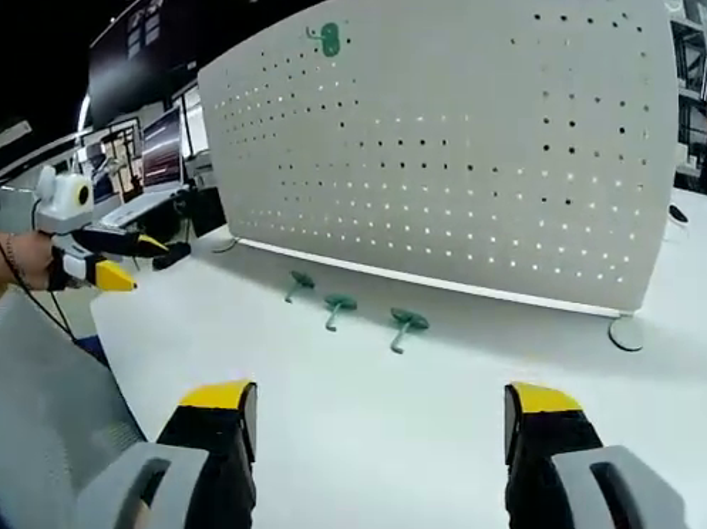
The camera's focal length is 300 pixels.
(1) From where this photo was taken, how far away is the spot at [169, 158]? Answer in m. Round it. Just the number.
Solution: 0.75
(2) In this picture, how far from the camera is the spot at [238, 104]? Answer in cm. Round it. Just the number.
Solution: 42
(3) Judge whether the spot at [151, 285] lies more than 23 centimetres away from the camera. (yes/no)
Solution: Yes.
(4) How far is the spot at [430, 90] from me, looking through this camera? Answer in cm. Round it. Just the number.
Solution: 26
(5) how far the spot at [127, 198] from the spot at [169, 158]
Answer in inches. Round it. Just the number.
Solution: 168
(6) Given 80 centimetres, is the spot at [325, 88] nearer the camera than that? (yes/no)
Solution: Yes.
